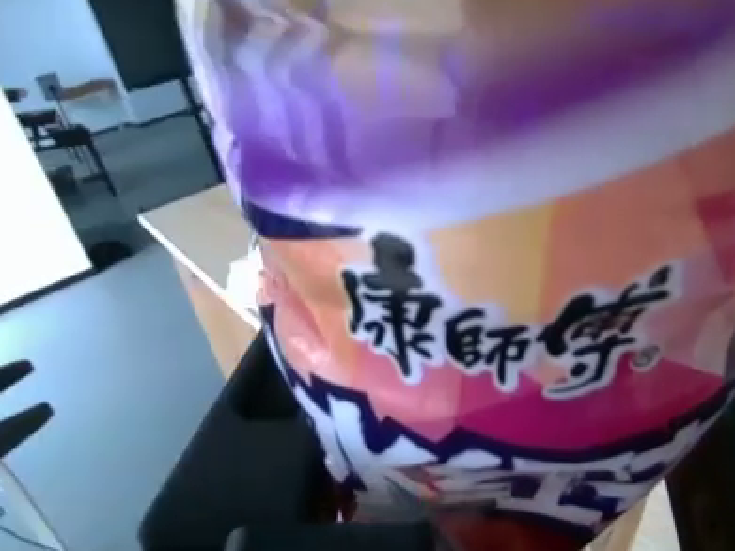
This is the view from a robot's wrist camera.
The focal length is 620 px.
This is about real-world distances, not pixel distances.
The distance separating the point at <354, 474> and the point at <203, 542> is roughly 19 millimetres.
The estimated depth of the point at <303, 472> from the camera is 78 millimetres.
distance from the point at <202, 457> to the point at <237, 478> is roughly 6 millimetres
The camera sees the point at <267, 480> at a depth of 77 millimetres.
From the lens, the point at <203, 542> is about 71 millimetres away.
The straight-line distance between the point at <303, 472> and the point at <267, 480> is 4 millimetres.
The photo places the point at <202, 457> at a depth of 81 millimetres.
